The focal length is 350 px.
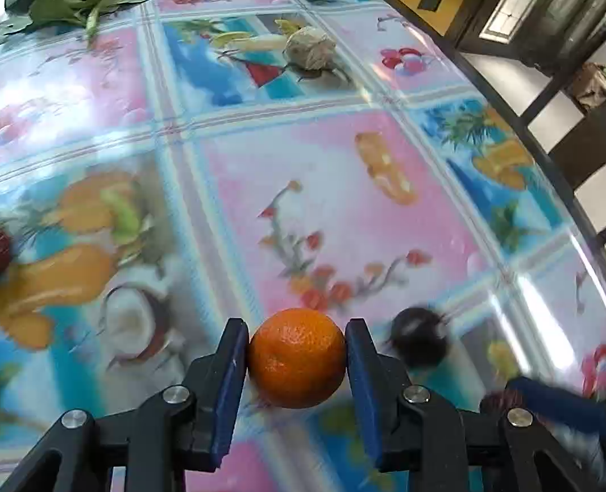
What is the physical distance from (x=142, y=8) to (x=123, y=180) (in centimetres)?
19.9

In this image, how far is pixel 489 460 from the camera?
0.208 ft

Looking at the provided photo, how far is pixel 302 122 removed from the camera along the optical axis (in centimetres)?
19.9

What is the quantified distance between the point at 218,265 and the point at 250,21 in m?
0.219

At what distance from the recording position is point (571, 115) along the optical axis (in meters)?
2.162

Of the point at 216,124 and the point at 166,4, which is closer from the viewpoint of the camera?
the point at 216,124

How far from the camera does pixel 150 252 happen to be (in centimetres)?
14.3

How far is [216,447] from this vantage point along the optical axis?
0.226 ft

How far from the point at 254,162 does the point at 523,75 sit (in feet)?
9.885

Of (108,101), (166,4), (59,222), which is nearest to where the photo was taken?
(59,222)

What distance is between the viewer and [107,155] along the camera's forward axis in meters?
0.159

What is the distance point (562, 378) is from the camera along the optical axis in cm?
15.9

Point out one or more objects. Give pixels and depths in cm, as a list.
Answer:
- orange (297, 358): 10.7 cm

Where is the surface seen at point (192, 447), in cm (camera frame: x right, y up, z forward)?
(-2.5, -4.5, 6.7)

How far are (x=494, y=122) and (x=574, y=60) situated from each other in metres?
0.641

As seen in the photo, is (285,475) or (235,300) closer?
(285,475)

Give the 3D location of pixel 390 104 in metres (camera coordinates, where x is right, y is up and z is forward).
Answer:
(0.062, 0.099, 0.228)

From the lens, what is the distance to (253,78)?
0.209 metres
